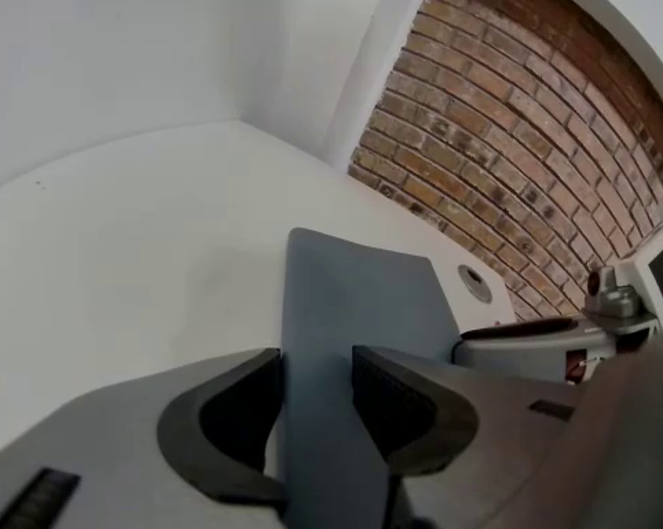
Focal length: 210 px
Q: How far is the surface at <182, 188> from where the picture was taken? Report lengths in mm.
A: 167 mm
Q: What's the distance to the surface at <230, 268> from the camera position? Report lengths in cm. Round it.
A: 14 cm
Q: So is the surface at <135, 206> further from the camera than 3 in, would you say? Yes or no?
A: yes
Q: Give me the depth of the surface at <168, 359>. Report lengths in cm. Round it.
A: 9 cm
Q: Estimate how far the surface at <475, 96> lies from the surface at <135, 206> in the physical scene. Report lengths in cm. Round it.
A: 73 cm
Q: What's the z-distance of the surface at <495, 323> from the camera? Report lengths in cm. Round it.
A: 23 cm
